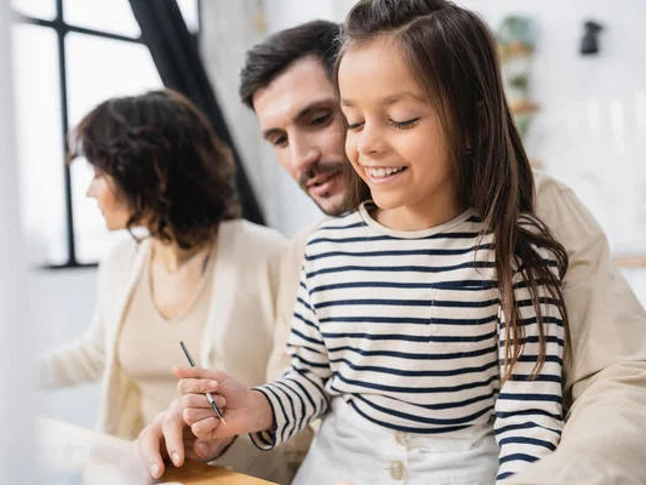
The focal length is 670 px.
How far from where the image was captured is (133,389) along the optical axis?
157 centimetres

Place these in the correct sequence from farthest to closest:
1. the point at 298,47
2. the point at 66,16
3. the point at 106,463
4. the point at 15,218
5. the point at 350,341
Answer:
the point at 66,16, the point at 298,47, the point at 350,341, the point at 106,463, the point at 15,218

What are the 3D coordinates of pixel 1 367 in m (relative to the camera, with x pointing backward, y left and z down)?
(-0.30, 0.15, 0.06)

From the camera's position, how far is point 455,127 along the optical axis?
840mm

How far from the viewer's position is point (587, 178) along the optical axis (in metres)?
3.40

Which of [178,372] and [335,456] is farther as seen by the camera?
[335,456]

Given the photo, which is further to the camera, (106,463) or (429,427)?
(429,427)

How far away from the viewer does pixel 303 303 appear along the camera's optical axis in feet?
3.40

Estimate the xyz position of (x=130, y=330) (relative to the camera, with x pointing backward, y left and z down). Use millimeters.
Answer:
(-1519, 438, 200)

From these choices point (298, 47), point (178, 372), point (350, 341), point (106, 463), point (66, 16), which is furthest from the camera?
point (66, 16)

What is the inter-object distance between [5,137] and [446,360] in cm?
67

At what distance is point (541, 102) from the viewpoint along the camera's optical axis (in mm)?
3536

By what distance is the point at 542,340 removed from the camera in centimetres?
80

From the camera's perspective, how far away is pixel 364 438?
3.03 feet

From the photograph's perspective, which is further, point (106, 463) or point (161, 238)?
point (161, 238)

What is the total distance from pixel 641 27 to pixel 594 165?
0.70m

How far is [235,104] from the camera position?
3283 millimetres

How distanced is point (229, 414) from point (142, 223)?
0.80m

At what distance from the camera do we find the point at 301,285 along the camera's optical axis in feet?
3.49

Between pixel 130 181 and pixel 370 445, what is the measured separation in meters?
0.85

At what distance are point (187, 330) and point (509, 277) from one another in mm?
858

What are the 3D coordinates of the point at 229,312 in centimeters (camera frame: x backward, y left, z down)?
(-141, 20, 15)

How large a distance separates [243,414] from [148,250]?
34.8 inches
